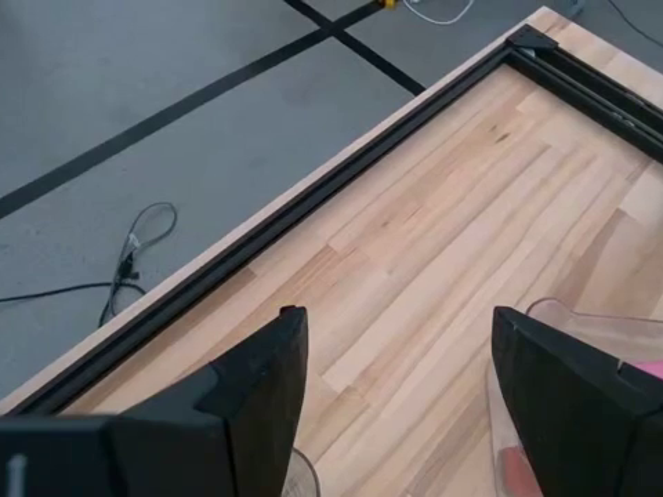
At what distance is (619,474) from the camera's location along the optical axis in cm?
5.9

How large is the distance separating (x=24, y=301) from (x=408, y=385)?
4.236 ft

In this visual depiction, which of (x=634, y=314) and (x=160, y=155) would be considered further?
(x=160, y=155)

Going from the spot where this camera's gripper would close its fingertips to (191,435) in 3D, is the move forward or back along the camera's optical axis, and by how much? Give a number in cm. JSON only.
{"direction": "back", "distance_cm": 5.8}

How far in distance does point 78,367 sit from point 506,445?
1.236 feet

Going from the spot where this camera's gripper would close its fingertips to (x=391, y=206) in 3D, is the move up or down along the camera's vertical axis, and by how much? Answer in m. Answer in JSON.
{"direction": "up", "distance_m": 0.068}

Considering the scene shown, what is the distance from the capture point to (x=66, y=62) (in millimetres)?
1777

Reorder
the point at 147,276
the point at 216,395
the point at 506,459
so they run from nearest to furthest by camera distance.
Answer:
1. the point at 216,395
2. the point at 506,459
3. the point at 147,276

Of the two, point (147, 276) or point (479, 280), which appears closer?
point (479, 280)

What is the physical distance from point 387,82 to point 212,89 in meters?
0.704

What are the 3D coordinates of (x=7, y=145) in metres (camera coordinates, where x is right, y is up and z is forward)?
(-1.079, 0.344, 1.565)

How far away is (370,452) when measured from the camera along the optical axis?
378 mm

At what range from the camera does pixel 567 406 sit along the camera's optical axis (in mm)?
72

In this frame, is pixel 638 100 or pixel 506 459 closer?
pixel 506 459

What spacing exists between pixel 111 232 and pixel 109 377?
115.1 centimetres

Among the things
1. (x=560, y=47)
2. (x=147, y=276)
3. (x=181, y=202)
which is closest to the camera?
(x=560, y=47)

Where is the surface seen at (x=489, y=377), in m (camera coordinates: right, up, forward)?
(0.151, -0.123, 0.415)

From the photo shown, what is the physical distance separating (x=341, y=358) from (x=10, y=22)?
7.140ft

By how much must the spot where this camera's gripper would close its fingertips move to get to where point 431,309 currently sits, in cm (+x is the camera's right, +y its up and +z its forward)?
(8.4, -4.2, 33.8)

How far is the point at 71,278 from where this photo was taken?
1345 mm

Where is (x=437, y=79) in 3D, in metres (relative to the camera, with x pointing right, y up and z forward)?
(0.454, 0.724, 1.889)

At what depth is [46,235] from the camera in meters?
1.407

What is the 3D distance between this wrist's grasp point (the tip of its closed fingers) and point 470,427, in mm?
334

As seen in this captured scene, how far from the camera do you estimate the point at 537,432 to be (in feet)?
0.268

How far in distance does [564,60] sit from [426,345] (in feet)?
1.632

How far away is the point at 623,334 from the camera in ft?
1.457

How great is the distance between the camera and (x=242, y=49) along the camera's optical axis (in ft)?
6.215
